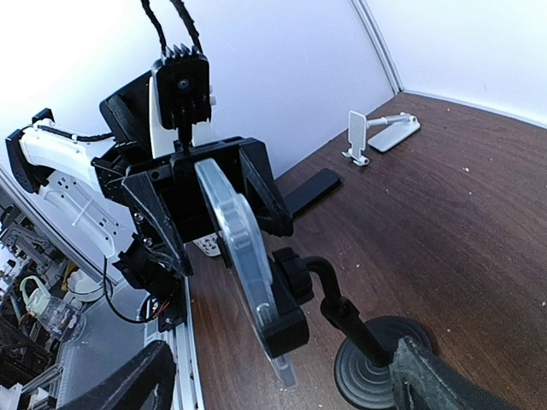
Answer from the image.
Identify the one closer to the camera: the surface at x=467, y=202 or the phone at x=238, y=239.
The phone at x=238, y=239 is nearer the lens.
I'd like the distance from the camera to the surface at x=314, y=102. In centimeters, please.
The camera is 71 cm from the surface at x=314, y=102.
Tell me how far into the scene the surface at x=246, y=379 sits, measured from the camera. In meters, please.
Estimated at 0.34 m.
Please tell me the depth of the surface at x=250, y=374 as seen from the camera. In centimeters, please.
That's 34 cm.
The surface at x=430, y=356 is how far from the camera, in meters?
0.07 m from the camera.
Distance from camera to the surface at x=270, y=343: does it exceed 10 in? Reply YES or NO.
NO.
